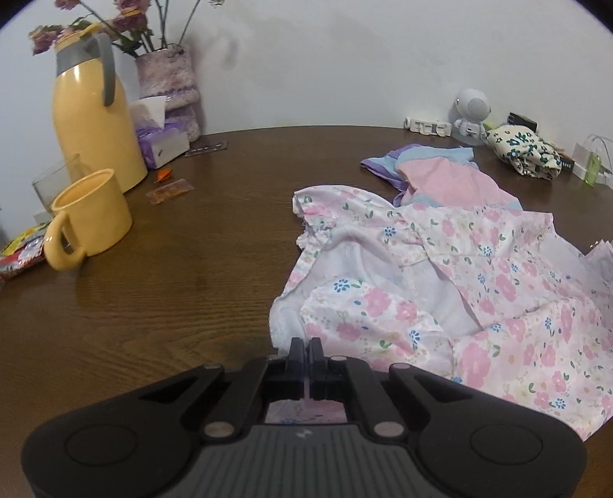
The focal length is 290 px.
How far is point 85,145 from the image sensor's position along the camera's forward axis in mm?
332

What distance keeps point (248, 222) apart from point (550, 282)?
0.331 m

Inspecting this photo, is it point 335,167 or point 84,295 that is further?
point 335,167

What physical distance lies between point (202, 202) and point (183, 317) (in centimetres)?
19.2

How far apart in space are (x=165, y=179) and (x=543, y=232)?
55.1cm

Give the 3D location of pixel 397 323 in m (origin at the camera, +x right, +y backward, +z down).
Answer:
(0.055, -0.165, 0.045)

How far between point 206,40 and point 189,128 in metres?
0.228

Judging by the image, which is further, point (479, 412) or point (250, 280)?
point (250, 280)

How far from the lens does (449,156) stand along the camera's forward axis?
1.379 ft

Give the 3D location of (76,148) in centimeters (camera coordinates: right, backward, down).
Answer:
(-35.7, -32.6, -17.0)

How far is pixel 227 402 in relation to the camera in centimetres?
6.7

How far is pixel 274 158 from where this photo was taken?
0.469m

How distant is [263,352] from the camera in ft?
0.614

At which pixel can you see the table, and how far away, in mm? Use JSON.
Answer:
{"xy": [170, 299], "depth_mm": 230}

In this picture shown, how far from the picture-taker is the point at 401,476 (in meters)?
0.043

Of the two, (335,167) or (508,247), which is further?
(335,167)

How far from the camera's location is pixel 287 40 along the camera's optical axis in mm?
525

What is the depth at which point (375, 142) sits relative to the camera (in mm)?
523
